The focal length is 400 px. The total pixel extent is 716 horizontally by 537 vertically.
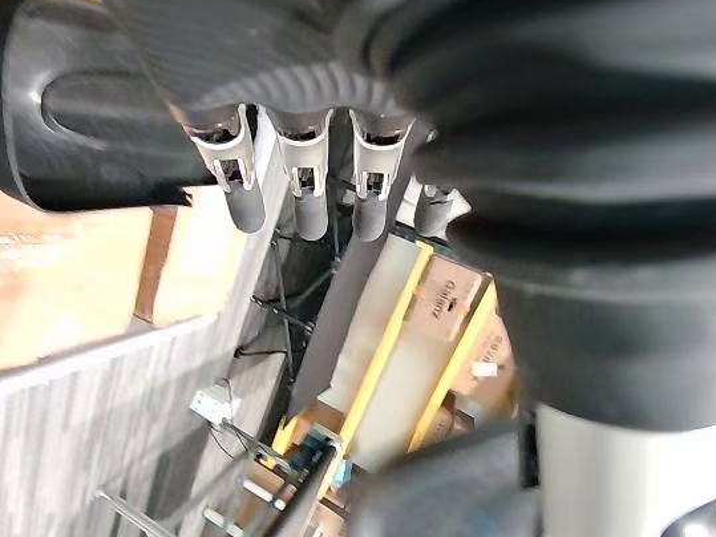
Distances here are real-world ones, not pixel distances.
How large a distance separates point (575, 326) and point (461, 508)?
12.8 centimetres

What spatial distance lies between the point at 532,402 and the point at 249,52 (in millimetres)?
80

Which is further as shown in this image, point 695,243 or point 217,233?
point 217,233

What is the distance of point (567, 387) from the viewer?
0.061 metres

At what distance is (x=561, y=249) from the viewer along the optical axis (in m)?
0.054

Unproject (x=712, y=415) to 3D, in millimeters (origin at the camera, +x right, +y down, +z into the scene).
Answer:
(47, 20, 53)

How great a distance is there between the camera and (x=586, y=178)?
0.157 feet

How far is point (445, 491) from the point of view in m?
0.152

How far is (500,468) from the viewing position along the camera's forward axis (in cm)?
14.8

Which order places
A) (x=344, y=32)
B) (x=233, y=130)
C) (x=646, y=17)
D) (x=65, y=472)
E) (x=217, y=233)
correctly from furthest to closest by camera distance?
(x=65, y=472)
(x=217, y=233)
(x=233, y=130)
(x=344, y=32)
(x=646, y=17)

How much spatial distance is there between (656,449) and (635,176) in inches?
1.53

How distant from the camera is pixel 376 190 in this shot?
0.557 ft

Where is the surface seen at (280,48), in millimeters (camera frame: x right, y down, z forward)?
(-14, -39, 73)

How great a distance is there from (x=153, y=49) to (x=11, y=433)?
4.448 ft

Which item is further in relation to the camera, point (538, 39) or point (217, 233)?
point (217, 233)

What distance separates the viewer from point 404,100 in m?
0.069

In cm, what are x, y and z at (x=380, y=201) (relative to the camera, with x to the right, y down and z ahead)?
(1.0, -2.9, 17.7)

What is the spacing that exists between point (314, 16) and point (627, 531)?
0.093 meters

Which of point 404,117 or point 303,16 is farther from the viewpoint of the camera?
point 404,117

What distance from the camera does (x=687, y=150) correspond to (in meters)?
0.043

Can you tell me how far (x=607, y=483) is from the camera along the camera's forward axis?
0.060m

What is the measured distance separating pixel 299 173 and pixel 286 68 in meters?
0.082

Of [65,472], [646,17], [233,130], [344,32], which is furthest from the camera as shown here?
[65,472]
